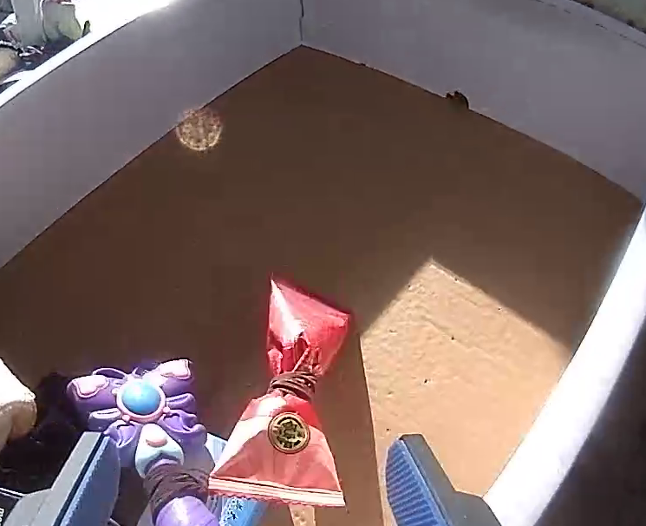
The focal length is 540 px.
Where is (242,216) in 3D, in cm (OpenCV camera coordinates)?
(-4.6, -2.7, 30.3)

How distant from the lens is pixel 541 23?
0.27 meters

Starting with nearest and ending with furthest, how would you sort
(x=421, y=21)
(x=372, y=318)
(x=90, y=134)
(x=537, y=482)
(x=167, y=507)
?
(x=537, y=482) < (x=167, y=507) < (x=372, y=318) < (x=90, y=134) < (x=421, y=21)

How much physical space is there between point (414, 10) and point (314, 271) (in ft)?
0.63

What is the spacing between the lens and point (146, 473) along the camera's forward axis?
179 mm

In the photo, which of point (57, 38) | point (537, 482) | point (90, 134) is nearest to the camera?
point (537, 482)

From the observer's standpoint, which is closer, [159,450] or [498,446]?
[159,450]

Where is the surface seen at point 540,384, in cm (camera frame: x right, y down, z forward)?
(10.4, 5.4, 23.2)

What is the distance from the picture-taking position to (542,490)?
115mm

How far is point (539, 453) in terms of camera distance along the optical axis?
0.12 metres

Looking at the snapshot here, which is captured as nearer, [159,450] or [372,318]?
[159,450]

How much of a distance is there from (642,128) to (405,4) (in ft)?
0.56

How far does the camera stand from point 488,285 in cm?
26.6

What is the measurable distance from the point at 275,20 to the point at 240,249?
199 mm

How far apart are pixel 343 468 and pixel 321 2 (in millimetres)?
324

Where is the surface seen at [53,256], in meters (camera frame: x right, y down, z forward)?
(-0.162, -0.006, 0.294)

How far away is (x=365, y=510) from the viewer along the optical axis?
0.20 meters

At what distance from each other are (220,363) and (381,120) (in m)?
0.20

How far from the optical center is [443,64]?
1.123 ft

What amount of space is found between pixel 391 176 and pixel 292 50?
0.541 feet

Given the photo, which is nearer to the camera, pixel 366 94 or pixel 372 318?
pixel 372 318

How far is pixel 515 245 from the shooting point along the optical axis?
0.28 meters

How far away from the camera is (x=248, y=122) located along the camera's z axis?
0.35 m
